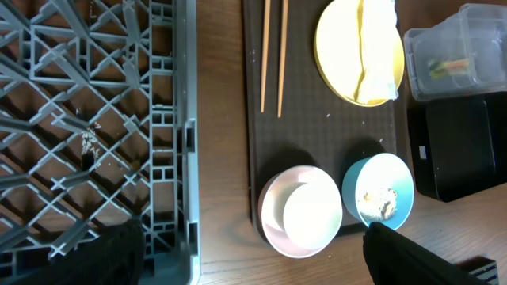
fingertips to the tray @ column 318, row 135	32.7 cm
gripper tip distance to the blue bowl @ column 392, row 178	40.7 cm
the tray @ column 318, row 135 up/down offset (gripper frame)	down 9.6 cm
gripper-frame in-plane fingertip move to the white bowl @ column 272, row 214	right 2.1 cm and down 14.9 cm
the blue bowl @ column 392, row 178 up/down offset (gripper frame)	down 17.1 cm
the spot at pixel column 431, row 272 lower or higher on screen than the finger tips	lower
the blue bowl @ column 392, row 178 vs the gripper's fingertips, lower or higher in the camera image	higher
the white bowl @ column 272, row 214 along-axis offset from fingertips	17.8 cm
